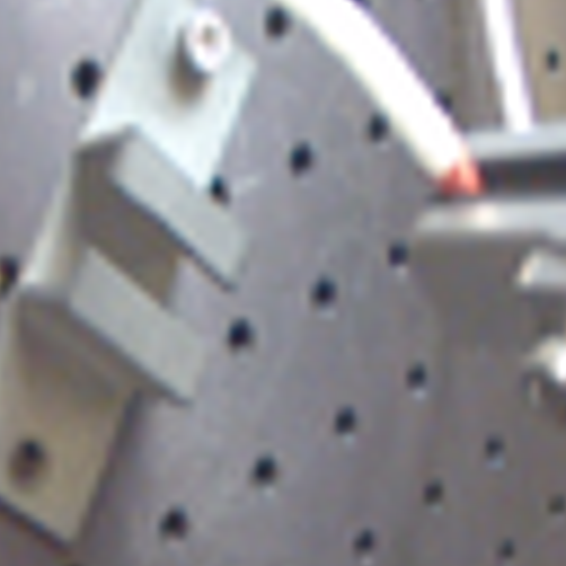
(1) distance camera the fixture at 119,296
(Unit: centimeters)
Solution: 15.7cm
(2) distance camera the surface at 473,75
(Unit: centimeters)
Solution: 24.8cm
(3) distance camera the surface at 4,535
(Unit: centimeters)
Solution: 17.3cm
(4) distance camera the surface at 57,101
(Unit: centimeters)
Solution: 17.8cm
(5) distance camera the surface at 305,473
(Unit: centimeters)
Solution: 21.6cm
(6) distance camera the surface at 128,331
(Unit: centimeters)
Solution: 15.8cm
